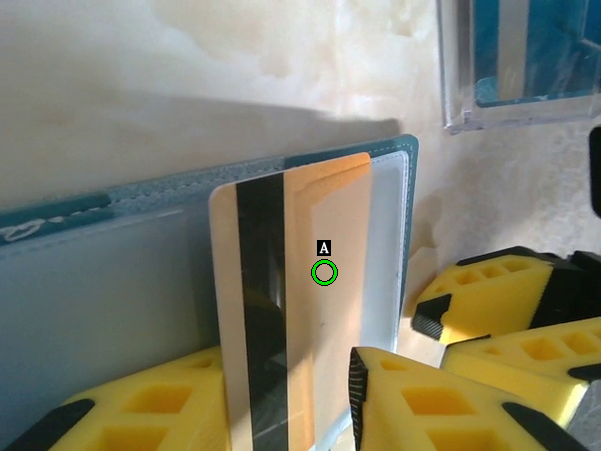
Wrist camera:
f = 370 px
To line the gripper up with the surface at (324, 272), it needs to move 7 mm right.
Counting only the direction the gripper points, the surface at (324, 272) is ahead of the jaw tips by 13 mm.
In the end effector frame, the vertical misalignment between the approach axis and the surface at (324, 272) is 19 mm up.
